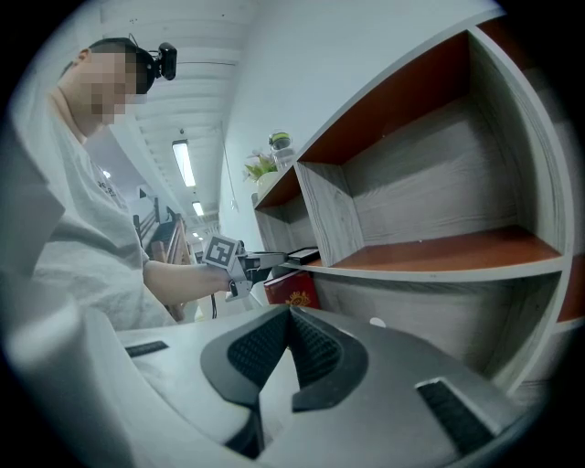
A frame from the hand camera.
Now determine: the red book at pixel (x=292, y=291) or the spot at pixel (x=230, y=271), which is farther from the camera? The red book at pixel (x=292, y=291).
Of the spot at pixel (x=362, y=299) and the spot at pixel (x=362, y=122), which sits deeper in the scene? The spot at pixel (x=362, y=299).
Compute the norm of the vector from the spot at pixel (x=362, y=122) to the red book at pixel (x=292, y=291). 47.9 centimeters.
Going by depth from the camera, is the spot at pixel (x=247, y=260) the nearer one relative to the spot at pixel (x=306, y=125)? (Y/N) Y.
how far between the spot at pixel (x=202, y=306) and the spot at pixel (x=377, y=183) 107.7 centimeters.
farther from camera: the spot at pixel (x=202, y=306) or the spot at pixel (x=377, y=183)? The spot at pixel (x=202, y=306).
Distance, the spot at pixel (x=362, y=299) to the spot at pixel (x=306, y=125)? 51.8 centimeters.
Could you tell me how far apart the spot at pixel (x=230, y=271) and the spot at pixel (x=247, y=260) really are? 4.4 centimeters.
